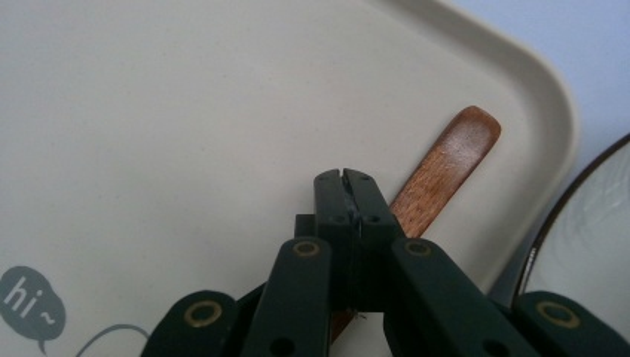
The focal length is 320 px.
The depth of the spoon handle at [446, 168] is 111 millimetres.
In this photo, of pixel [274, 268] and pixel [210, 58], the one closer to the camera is pixel [274, 268].
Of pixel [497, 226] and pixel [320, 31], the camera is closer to pixel [497, 226].
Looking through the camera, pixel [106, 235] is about 120 millimetres away.
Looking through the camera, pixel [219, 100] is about 130 millimetres away.
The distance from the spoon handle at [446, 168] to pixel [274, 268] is 75 millimetres.
